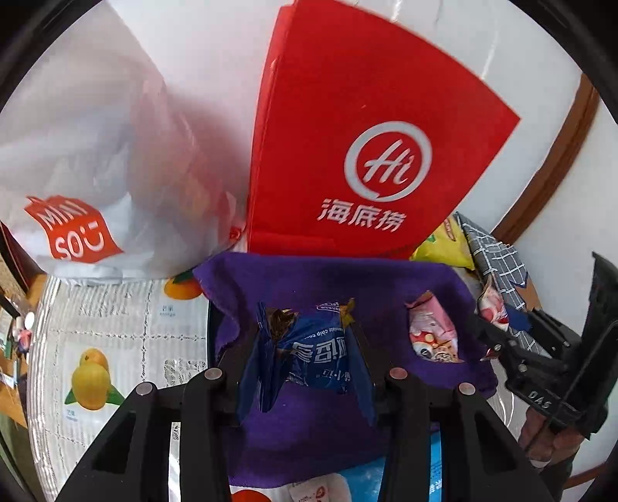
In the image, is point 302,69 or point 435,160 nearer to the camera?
point 302,69

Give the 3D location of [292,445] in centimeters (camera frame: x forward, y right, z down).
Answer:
(16.3, -1.0, 15.3)

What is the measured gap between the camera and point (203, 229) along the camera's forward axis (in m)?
0.210

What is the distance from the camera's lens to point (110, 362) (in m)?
0.158

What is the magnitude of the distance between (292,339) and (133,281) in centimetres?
21.0

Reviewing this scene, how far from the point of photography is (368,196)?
212 millimetres

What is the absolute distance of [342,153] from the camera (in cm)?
17.2

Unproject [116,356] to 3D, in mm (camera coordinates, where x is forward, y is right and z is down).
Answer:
(164, -183, 85)

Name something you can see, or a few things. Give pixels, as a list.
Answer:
- plastic bag [96,162]

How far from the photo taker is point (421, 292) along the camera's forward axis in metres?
0.306

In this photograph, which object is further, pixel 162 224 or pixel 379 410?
pixel 162 224

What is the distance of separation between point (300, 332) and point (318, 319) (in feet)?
0.037

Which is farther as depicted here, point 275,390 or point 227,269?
point 227,269

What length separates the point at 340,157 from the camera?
17.5 centimetres

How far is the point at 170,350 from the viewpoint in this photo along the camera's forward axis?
18.7cm

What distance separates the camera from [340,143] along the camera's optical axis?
0.539ft

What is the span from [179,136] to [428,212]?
0.257 meters

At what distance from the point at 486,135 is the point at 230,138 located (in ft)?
0.930
